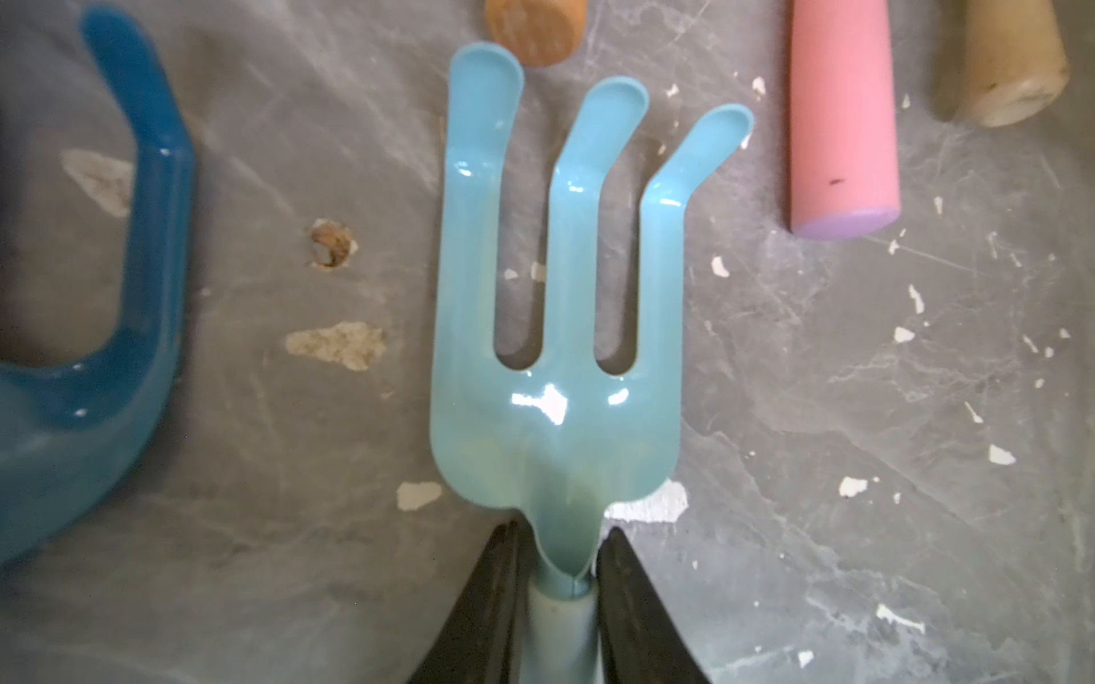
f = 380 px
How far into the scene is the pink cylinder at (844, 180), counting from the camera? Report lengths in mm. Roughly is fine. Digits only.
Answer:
102
